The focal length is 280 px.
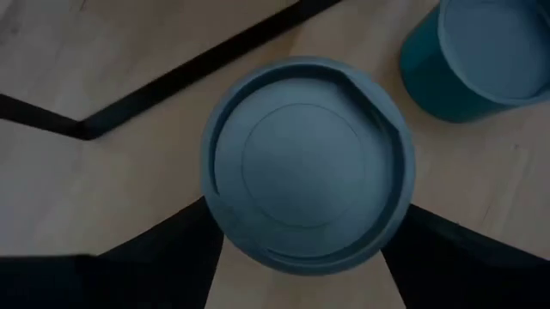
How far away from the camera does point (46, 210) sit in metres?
0.132

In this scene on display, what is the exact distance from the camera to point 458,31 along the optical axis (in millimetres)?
126

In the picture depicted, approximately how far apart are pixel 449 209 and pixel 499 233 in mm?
31

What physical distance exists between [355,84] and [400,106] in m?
0.085

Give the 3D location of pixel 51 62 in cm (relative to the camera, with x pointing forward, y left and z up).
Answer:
(13.9, 11.4, 4.8)

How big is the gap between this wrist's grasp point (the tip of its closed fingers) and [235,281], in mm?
57

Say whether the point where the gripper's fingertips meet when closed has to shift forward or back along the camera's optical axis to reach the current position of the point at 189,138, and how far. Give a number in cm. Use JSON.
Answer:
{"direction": "forward", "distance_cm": 3.1}

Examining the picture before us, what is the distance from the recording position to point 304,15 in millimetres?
151

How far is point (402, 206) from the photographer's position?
7.8cm

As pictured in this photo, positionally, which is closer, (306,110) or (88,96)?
(306,110)

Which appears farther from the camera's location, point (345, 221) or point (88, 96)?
point (88, 96)

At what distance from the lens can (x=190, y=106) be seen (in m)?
0.142

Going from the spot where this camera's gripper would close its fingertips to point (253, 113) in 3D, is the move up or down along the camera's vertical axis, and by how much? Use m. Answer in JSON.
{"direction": "up", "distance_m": 0.031}

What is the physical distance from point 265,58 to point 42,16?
0.116 m

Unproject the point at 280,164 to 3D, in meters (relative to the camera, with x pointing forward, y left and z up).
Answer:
(0.079, -0.001, -0.002)

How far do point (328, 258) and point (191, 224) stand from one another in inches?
1.53

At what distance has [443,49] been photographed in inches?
4.59

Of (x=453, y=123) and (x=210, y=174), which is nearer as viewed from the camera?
(x=210, y=174)

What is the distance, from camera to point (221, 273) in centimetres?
13.4

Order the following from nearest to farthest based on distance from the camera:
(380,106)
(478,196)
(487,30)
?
(380,106)
(487,30)
(478,196)

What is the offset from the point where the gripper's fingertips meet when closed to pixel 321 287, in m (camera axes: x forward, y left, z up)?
(0.027, -0.012, -0.045)

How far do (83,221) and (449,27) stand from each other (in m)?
0.193

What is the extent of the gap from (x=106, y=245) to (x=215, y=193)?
9.0 centimetres

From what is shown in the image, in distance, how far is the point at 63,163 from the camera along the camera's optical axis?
13.5cm

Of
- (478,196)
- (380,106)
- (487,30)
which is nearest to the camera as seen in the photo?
(380,106)

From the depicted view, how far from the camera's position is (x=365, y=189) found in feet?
0.261

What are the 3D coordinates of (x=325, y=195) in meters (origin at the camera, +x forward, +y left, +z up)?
(0.078, -0.014, -0.011)
